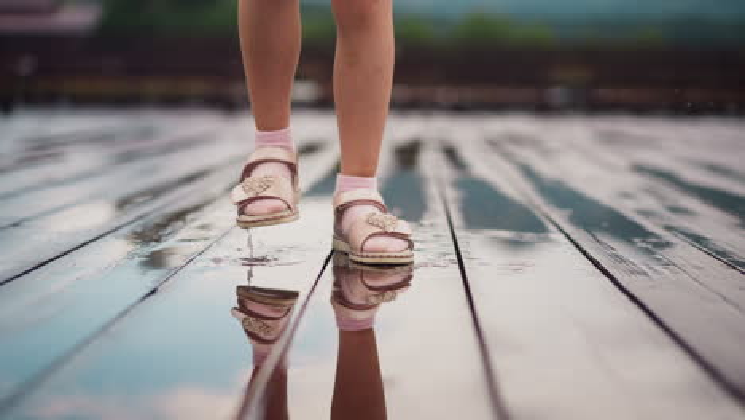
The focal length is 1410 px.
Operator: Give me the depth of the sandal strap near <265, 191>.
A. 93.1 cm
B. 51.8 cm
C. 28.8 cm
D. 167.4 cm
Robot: D. 167.4 cm
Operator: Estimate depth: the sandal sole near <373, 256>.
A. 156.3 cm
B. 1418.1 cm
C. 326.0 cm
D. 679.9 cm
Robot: A. 156.3 cm
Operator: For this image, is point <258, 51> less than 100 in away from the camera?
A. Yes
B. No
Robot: A. Yes
